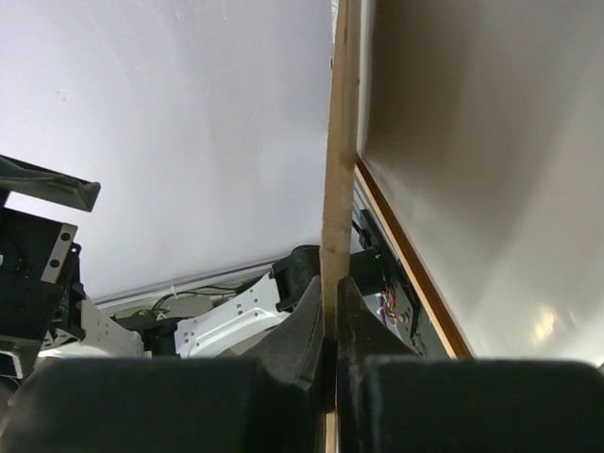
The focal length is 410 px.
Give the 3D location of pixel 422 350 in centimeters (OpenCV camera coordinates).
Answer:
(15.2, 15.7, 50.2)

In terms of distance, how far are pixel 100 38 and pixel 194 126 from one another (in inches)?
7.03

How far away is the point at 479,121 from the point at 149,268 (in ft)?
2.539

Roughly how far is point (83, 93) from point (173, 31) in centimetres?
16.6

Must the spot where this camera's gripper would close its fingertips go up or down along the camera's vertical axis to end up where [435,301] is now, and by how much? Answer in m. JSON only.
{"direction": "down", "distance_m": 0.056}

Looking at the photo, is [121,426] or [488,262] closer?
[121,426]

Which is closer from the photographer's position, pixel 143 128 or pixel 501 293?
pixel 501 293

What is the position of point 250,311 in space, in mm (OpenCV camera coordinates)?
(-67, 114, 549)

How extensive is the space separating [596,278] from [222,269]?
0.812 metres

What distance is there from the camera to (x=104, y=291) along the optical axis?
90.4 centimetres

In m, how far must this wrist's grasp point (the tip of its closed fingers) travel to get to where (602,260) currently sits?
0.148

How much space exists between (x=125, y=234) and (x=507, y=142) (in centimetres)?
74.2

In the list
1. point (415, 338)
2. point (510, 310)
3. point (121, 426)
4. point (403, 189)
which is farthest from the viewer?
point (415, 338)

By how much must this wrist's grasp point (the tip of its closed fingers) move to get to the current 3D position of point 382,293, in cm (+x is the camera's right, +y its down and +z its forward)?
(10.5, 7.5, 42.9)

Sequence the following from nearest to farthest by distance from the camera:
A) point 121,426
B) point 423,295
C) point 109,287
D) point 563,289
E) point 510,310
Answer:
point 121,426 < point 563,289 < point 510,310 < point 423,295 < point 109,287

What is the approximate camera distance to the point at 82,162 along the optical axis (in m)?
0.705

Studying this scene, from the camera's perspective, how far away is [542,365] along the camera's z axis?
32mm

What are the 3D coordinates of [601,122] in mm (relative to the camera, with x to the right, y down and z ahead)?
(139, -49, 178)

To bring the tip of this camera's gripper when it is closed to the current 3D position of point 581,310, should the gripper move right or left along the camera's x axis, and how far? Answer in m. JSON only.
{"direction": "right", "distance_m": 0.146}

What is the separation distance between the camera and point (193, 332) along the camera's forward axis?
597 millimetres

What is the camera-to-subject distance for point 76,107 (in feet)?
2.115

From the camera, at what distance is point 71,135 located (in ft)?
2.202

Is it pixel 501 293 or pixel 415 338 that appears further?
pixel 415 338

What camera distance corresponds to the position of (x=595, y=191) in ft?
0.621

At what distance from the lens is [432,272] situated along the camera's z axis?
41.1 cm

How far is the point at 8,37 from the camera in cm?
57.0
